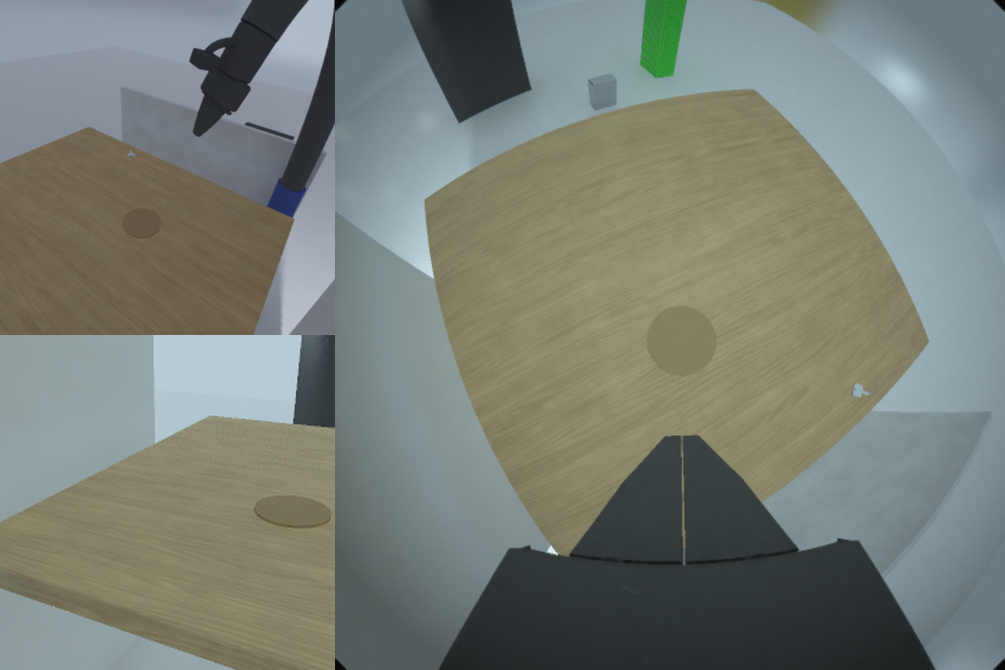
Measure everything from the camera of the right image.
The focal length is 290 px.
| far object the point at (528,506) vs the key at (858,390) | key at (858,390) |
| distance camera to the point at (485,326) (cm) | 39.1 |
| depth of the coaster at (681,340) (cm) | 42.1 |
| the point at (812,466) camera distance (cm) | 74.8 |
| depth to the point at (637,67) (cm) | 145.9 |
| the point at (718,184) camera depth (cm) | 48.8 |
